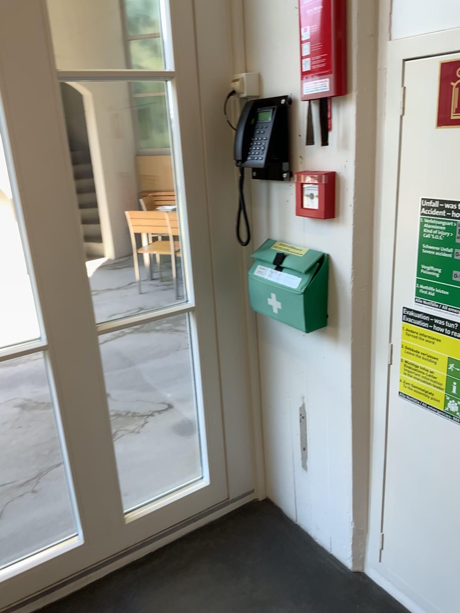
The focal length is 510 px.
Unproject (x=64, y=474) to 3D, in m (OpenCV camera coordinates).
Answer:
(-0.79, 0.84, 2.47)

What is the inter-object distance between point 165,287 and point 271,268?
46.1 inches

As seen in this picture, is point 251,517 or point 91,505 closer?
point 91,505

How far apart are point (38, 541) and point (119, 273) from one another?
1.73 meters

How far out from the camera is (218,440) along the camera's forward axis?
210 centimetres

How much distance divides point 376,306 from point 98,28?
2.19 metres

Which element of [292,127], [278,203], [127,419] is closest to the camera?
[292,127]

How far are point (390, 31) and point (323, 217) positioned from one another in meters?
0.52

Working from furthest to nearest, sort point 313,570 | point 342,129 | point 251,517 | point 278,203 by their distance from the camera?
point 251,517, point 313,570, point 278,203, point 342,129

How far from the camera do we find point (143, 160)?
267 cm

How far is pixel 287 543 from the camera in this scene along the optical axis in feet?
6.58

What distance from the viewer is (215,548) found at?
2.00 meters

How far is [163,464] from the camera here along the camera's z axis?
248 centimetres

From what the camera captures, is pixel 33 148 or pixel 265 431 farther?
pixel 265 431

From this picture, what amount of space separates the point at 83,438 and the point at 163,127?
4.75 feet

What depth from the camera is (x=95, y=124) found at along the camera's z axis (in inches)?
120

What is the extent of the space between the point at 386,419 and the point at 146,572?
1.08 meters

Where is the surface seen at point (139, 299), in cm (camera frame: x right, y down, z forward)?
(-55, 0, 316)

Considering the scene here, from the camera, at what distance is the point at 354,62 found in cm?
134

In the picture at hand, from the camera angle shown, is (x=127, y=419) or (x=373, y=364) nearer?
(x=373, y=364)

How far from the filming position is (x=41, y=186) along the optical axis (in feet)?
4.85

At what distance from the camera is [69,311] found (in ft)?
5.34

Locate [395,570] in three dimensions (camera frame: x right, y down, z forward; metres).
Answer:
(0.55, 0.90, 1.70)
